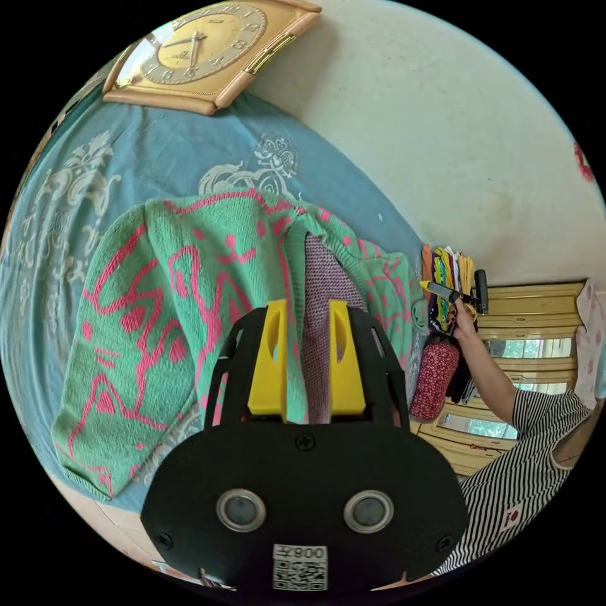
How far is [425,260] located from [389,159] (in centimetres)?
59.4

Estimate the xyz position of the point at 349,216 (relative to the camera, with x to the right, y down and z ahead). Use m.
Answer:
(0.119, -0.250, 0.439)

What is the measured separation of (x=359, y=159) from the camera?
18.80 inches

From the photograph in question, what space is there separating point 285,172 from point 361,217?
260 millimetres

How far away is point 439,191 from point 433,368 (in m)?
0.831

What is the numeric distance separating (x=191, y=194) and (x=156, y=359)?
25.6 centimetres

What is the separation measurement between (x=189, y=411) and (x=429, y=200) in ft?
3.389

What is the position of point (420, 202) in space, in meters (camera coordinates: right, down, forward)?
(0.515, -0.473, 0.612)

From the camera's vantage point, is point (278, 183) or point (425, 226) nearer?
point (278, 183)

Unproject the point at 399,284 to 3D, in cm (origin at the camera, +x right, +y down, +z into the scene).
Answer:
(30.2, -7.8, 52.5)

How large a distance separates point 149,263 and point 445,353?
1.116 m

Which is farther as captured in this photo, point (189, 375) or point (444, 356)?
point (444, 356)

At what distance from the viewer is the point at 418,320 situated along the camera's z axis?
71.1 centimetres

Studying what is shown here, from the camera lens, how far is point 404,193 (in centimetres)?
58.8

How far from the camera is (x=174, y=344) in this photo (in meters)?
0.196

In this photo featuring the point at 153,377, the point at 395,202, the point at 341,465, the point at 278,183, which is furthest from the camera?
the point at 395,202

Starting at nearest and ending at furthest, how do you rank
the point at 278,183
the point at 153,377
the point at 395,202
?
the point at 153,377, the point at 278,183, the point at 395,202

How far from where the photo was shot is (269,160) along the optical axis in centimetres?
29.9

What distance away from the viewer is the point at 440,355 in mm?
738

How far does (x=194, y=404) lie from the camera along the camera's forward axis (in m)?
0.221

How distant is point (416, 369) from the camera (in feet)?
2.607

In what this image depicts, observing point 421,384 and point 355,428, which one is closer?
point 355,428

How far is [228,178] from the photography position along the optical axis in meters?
0.253
